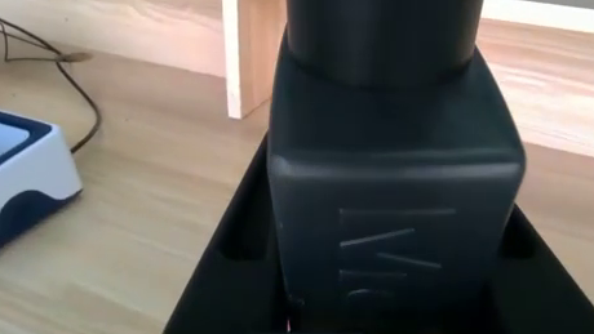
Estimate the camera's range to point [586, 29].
Approximately 30.6 centimetres
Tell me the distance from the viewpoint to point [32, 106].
Approximately 53.1 centimetres
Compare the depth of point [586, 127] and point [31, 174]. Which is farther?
Point [586, 127]
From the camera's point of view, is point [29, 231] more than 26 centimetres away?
Yes
